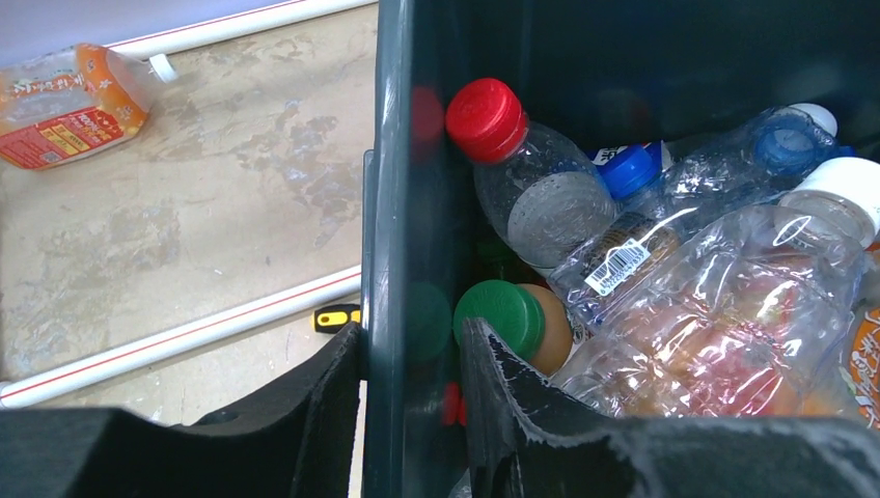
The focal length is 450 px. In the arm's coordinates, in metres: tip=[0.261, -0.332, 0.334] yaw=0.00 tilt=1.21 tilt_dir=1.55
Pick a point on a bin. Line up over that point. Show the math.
Bin: at (631, 72)
Spot straight below the gripper: (423, 324)
Gap right in the picture ≈ 0.108 m
Gap up in the picture ≈ 0.145 m
Picture right, in the arm's axes = (cos(yaw), sin(yaw)) = (cos(0.00), sin(0.00)) = (1.000, 0.000)
Picture up, in the arm's axes = (-sin(yaw), cos(yaw)) = (0.000, 1.000)
Move = gap right × picture right + gap up × picture up = 0.108 × (1.000, 0.000) + 0.145 × (0.000, 1.000) = (0.108, 0.145) m
Target = tip + move = (0.261, -0.332) + (0.108, 0.145) = (0.369, -0.187) m
Distance to move = √(0.108² + 0.145²) = 0.181 m
Already lined up (within 0.02 m)? 0.181 ≥ 0.02, so no
